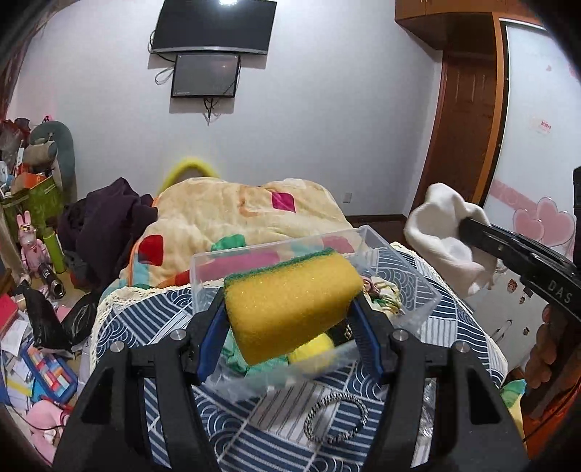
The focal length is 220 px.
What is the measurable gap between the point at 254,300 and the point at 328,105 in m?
1.689

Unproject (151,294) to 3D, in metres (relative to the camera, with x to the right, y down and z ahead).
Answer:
(-0.206, 0.088, 0.276)

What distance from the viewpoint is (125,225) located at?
1.626 ft

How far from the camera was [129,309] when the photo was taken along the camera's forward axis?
242mm

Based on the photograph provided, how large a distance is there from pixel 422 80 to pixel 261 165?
184.8 centimetres

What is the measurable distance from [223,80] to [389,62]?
1.405 metres

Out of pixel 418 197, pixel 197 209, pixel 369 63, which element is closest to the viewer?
pixel 197 209

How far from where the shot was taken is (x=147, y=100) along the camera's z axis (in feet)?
3.216

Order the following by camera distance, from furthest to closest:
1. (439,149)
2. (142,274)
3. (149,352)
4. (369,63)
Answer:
(439,149), (369,63), (142,274), (149,352)

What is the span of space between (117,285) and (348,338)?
1.820ft

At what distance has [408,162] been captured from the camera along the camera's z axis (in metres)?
2.003

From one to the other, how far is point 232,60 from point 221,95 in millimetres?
237

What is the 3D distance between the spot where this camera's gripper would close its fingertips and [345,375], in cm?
15.5

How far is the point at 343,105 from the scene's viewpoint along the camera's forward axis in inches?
57.93

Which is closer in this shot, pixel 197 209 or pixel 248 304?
pixel 248 304

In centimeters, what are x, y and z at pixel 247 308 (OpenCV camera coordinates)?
(-1.7, 3.0, 8.6)

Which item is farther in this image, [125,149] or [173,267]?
[125,149]

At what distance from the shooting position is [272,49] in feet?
3.567

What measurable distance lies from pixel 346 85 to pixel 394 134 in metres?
0.687

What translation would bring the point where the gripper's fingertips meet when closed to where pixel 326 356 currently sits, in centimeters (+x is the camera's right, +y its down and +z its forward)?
(2.9, 6.2, 2.8)

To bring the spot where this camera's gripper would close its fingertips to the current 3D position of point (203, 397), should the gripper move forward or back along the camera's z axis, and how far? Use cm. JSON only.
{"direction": "forward", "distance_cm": 4.1}

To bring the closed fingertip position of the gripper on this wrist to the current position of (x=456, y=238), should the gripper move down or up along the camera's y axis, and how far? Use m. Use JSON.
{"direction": "up", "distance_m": 0.032}

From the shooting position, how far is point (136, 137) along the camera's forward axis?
1072 millimetres

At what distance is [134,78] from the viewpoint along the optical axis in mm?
860

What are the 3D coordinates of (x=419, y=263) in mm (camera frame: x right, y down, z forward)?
(240, 54, 366)

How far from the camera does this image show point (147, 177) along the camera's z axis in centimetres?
123.6
